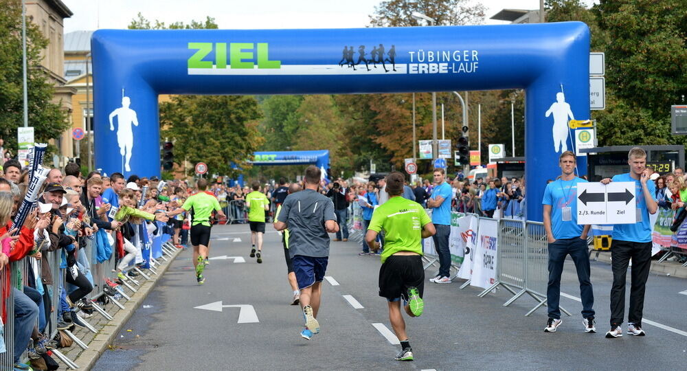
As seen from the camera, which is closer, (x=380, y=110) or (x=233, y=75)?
(x=233, y=75)

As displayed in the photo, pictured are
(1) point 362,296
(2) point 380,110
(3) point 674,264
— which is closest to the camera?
(1) point 362,296

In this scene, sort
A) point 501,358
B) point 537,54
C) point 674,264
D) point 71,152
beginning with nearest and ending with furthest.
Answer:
point 501,358
point 674,264
point 537,54
point 71,152

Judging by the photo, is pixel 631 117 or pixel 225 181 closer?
pixel 631 117

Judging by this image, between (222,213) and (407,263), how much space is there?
897 centimetres

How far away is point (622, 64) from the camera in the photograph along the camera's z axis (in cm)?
3431

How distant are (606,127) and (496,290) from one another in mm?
33731

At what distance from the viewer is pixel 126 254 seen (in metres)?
15.1

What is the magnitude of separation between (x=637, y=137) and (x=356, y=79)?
96.2 ft

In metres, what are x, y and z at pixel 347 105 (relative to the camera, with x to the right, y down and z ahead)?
(0.28, -5.84, 68.94)

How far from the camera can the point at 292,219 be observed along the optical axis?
1005cm

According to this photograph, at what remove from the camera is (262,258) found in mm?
21500

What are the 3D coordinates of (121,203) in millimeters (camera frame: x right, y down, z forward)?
(-3299, 261, 14078)

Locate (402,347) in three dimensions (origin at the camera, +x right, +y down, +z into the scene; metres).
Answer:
(0.53, 1.45, 8.45)

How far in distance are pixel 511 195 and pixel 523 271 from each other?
56.0 ft

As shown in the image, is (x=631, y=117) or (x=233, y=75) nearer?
(x=233, y=75)

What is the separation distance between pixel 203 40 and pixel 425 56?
15.8 feet

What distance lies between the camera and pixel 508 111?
7756cm

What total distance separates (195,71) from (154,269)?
4.76 m

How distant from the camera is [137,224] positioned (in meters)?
15.1

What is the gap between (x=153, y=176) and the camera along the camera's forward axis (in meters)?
20.2

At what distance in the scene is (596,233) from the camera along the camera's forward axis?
19938 mm

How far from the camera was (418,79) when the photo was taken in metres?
20.6
